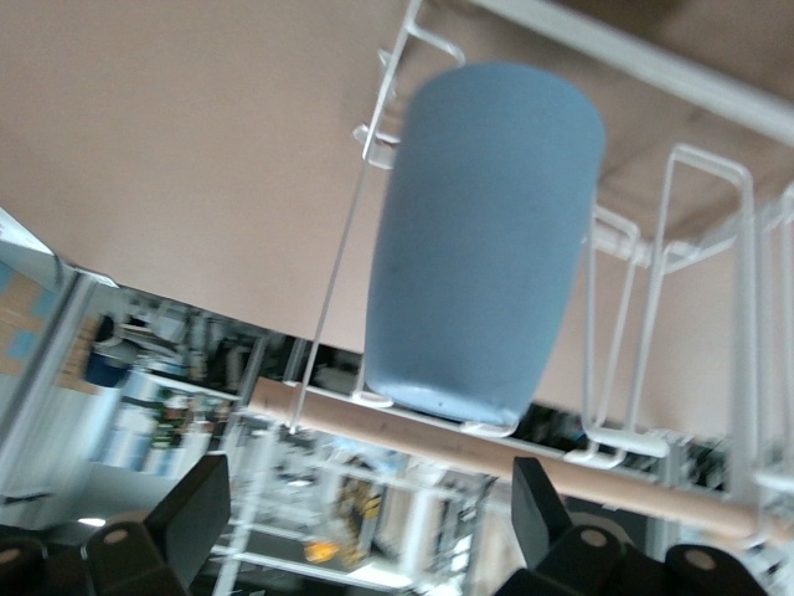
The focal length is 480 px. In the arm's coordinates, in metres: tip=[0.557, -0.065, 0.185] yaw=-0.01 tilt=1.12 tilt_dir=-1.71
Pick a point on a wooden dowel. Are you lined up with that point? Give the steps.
Wooden dowel: at (422, 435)
Spot straight below the gripper: (474, 74)
Offset right in the picture ≈ 0.013 m (measured parallel to the ground, though from here the point appears left of the landing spot)
Offset up in the picture ≈ -0.020 m
Picture right, in the arm's axes = (cos(yaw), sin(yaw)) = (cos(-0.01), sin(-0.01)) = (1.000, -0.010)
Picture up, in the arm's axes = (-sin(yaw), cos(yaw)) = (0.010, 1.000)
Move = offset right × picture right + offset up × picture up = 0.013 × (1.000, -0.010) + (-0.020) × (0.010, 1.000) = (0.013, -0.020) m
Goal = tip + move = (0.557, -0.065) + (0.013, -0.020) = (0.570, -0.085) m
Length of the move = √(0.013² + (-0.020)²) = 0.024 m
Lined up (within 0.02 m)? 0.024 ≥ 0.02, so no
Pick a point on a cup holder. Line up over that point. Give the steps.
Cup holder: at (746, 323)
Spot straight below the gripper: (474, 74)
Offset right in the picture ≈ 0.151 m
Offset up in the picture ≈ -0.041 m
Picture right, in the arm's axes = (cos(yaw), sin(yaw)) = (cos(-0.01), sin(-0.01)) = (1.000, -0.010)
Picture up, in the arm's axes = (-sin(yaw), cos(yaw)) = (0.010, 1.000)
Move = offset right × picture right + offset up × picture up = 0.151 × (1.000, -0.010) + (-0.041) × (0.010, 1.000) = (0.151, -0.043) m
Goal = tip + move = (0.557, -0.065) + (0.151, -0.043) = (0.708, -0.108) m
Length of the move = √(0.151² + (-0.043)²) = 0.157 m
Lined up before moving (within 0.02 m)? 0.157 ≥ 0.02, so no
